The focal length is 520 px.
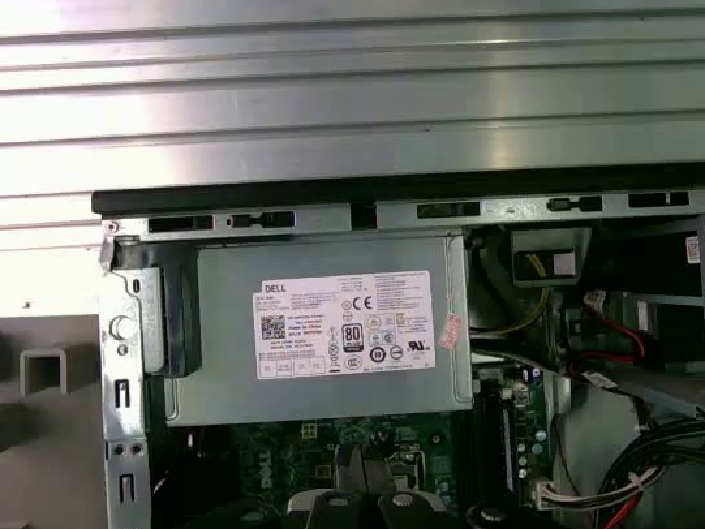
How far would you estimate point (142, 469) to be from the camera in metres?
0.204

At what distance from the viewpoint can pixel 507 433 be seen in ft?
1.156

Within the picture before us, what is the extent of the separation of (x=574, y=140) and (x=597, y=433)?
0.723ft

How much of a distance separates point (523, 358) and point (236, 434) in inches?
8.16

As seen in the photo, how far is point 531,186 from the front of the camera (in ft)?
0.723

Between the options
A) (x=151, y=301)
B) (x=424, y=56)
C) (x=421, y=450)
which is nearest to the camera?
(x=151, y=301)

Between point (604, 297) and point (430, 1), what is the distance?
0.816 feet

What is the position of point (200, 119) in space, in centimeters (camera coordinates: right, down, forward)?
(-11.3, -10.7, 37.6)

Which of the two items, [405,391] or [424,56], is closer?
[405,391]

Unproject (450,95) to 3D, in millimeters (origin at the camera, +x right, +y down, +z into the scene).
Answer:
(73, -127, 390)

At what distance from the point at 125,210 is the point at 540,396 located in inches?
11.99

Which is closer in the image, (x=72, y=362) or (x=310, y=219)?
(x=310, y=219)

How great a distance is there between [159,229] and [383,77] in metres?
0.240

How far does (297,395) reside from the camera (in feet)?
0.730

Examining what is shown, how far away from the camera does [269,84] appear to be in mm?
380

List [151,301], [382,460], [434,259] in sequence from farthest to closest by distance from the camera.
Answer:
[434,259], [151,301], [382,460]

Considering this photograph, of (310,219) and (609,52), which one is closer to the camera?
(310,219)

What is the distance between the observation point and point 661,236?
26.8 centimetres

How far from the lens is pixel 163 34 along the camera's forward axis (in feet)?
1.232

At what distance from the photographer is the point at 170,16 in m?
0.376

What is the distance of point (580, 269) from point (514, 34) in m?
0.240

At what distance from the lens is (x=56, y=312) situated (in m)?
0.366

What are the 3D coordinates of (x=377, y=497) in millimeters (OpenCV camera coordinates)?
(6, 57, 126)
